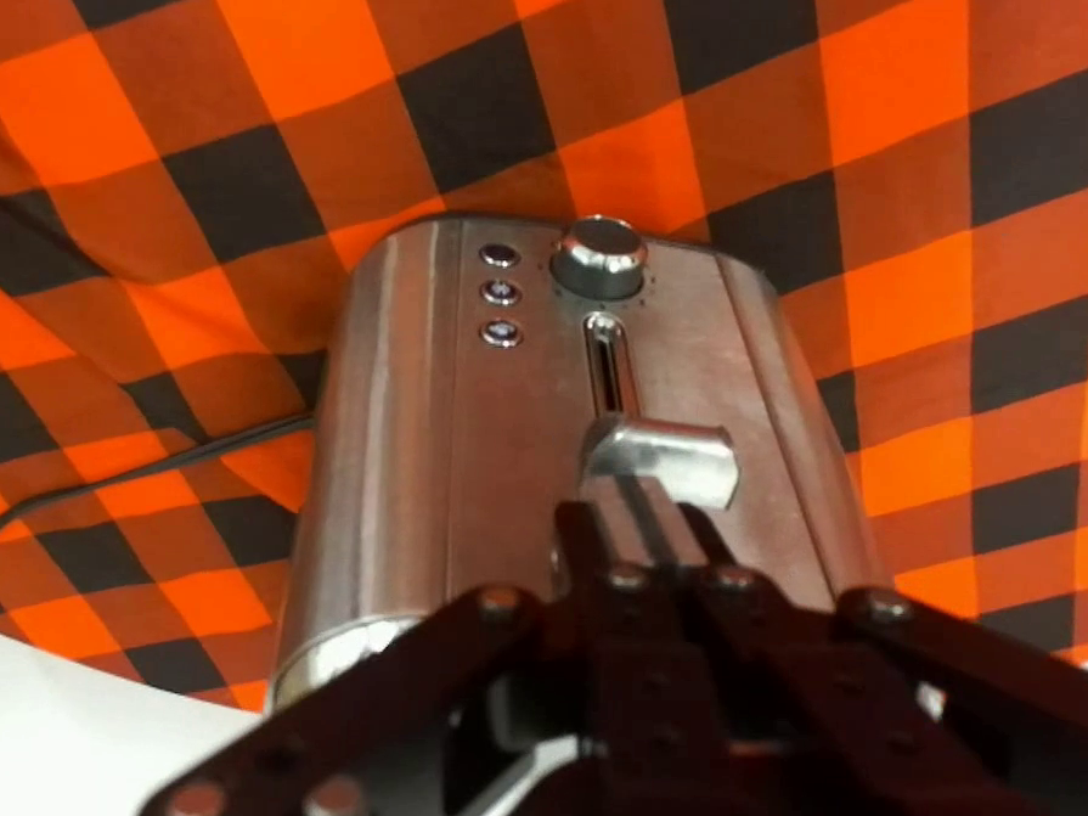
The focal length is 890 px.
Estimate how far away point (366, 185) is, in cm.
28.8
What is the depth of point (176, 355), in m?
0.33
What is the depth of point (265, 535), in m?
0.39
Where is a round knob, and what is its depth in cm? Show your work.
Position in the image: (599, 257)
Endpoints: (558, 247), (642, 268)
Size in pixels = √((642 - 558)² + (268 - 247)²) = 87 px
Actual size ≈ 2.4 cm
Distance = focal length × actual size / size in pixels = 890 × 2.4 / 87 = 24.6 cm
